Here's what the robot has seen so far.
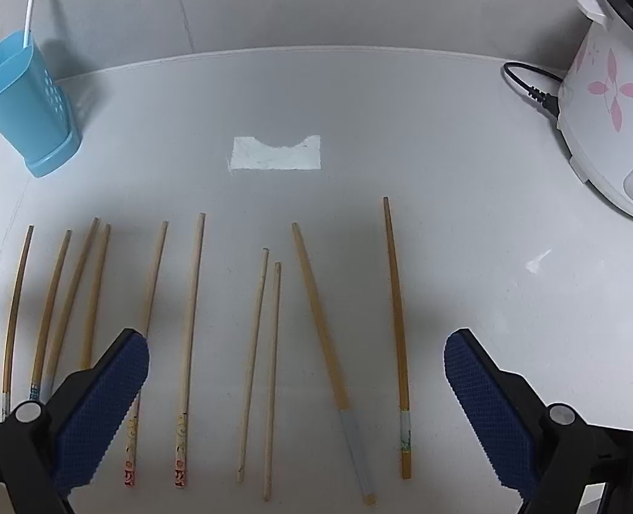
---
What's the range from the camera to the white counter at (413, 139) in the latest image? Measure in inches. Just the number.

14.5

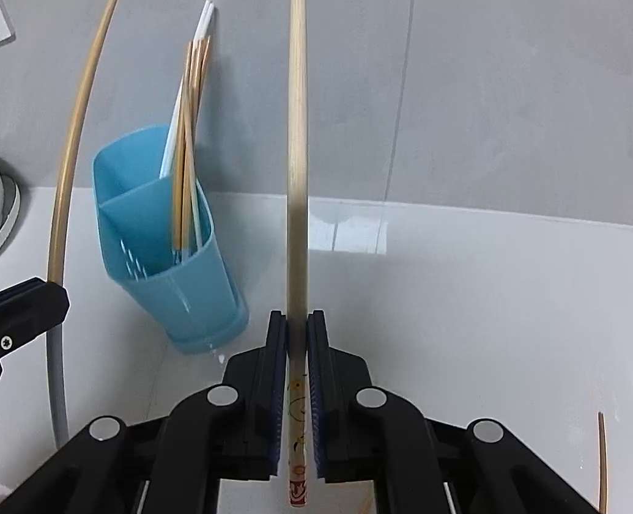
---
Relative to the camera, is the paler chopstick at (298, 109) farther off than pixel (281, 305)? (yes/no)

No

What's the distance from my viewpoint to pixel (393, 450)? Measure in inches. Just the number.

2.6

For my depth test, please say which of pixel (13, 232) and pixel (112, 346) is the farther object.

pixel (13, 232)

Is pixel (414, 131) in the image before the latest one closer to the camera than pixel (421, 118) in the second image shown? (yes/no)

No

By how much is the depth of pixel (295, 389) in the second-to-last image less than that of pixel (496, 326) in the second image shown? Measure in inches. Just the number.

2.1

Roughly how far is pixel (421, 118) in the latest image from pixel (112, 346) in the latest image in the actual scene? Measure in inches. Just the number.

14.0

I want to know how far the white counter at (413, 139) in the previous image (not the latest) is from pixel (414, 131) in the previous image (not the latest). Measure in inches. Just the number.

0.5

